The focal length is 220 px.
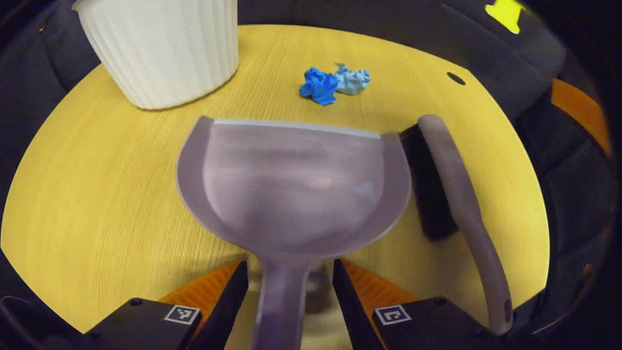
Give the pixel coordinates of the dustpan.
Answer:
(292, 181)

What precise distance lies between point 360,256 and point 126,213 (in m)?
0.231

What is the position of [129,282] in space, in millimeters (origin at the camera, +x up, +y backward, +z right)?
(-112, -126, -167)

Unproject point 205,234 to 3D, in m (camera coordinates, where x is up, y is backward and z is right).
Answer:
(-0.057, -0.163, -0.089)

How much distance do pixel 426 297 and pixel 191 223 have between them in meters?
0.237

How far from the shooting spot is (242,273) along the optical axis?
0.128 metres

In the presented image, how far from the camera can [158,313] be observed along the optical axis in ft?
0.185

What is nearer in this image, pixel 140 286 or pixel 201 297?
pixel 201 297

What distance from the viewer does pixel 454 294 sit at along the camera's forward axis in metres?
0.161

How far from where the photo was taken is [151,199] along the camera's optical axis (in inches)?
6.71

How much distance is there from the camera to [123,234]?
14.7cm

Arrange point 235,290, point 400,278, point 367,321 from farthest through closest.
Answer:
point 400,278 → point 235,290 → point 367,321

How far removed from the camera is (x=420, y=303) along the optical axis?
0.074 metres

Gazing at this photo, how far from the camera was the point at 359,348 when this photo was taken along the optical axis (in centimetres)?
6.6

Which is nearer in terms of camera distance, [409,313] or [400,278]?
[409,313]

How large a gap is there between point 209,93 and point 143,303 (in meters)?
0.272

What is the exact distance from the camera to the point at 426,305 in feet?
0.233

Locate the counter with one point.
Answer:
(89,178)

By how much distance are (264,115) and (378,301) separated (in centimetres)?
22.3
